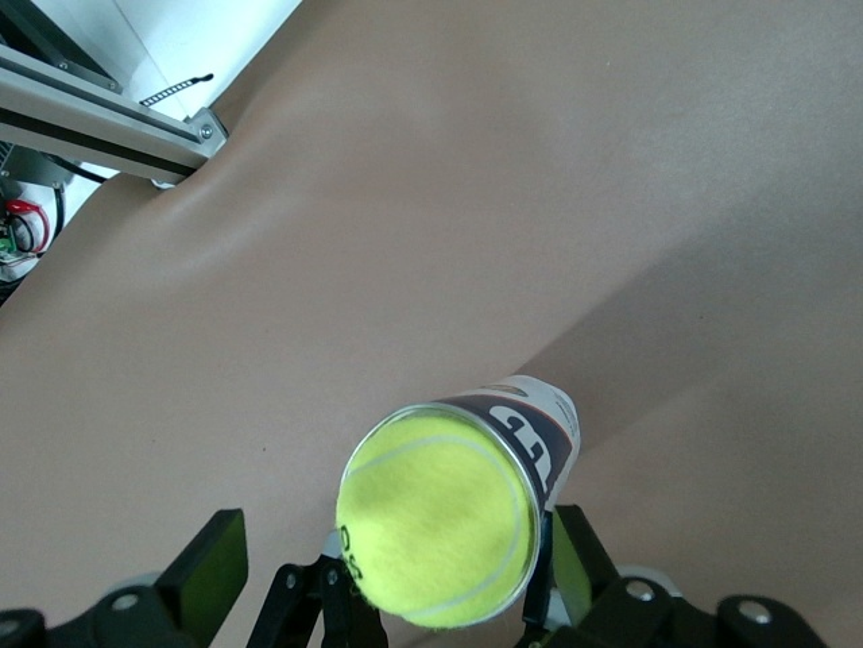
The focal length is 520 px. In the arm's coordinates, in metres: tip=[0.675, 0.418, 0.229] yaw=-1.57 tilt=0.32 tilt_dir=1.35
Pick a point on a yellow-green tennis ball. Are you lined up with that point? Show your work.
Yellow-green tennis ball: at (433, 509)
Spot straight below the gripper: (400, 516)
Error right in the picture ~ 0.018 m
Error up in the picture ~ 0.013 m
Picture right, in the arm's axes = (cos(yaw), sin(yaw)) = (cos(-1.57), sin(-1.57)) = (0.001, -1.000)
Picture up, in the arm's axes = (-sin(yaw), cos(yaw)) = (1.000, 0.001)
Move = error right * picture right + error up * picture up = 0.018 * (0.001, -1.000) + 0.013 * (1.000, 0.001) = (0.013, -0.018) m
New position = tip + move = (0.675, 0.418) + (0.013, -0.018) = (0.688, 0.400) m
Distance to move = sqrt(0.013**2 + (-0.018)**2) = 0.022 m
Lined up (within 0.02 m)? 0.022 >= 0.02, so no
